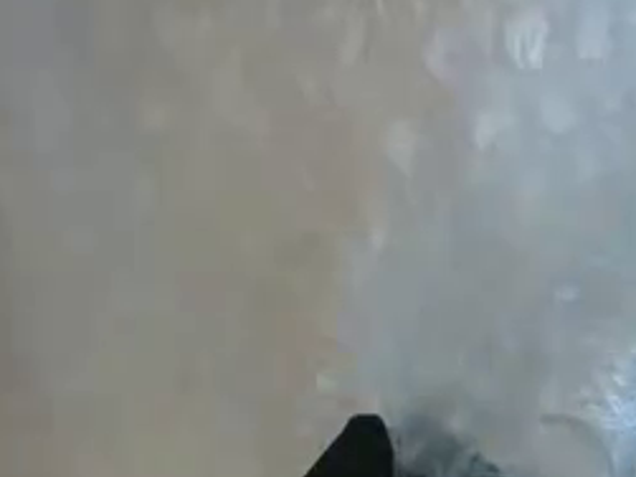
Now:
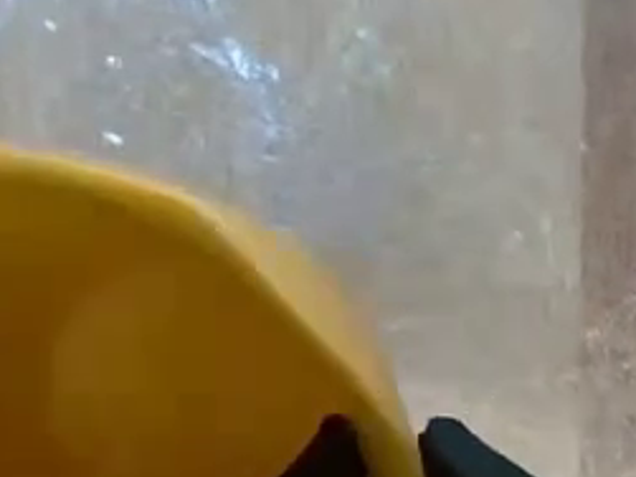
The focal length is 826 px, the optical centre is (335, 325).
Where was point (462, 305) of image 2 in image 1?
out of view
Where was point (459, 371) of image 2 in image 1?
out of view
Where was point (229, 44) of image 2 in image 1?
out of view
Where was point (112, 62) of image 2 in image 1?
out of view
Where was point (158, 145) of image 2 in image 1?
out of view
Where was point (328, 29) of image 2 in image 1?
out of view
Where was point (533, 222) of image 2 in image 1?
out of view
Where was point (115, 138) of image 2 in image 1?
out of view
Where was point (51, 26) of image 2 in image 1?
out of view
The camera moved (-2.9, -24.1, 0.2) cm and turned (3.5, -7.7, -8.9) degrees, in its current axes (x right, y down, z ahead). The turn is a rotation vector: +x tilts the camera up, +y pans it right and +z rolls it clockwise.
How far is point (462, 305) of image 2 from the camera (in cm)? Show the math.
Same point in image 1: out of view, so can't triangulate
Depth by eye: about 21.0 cm
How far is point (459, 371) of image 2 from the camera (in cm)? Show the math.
Same point in image 1: out of view, so can't triangulate
Depth by eye: about 21.1 cm
